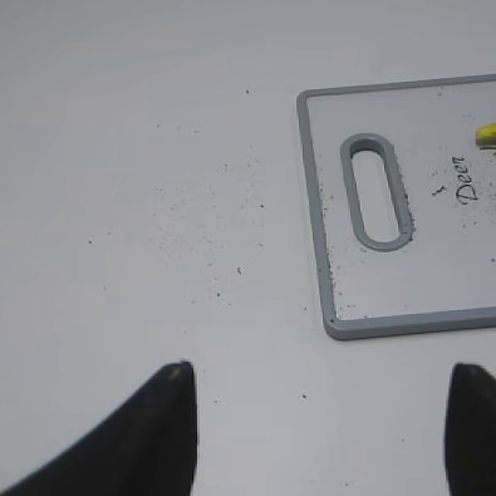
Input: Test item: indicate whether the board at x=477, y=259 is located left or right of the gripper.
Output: right
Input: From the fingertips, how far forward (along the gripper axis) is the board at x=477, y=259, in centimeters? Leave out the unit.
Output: 26.5
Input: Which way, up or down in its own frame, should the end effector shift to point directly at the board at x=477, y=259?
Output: down
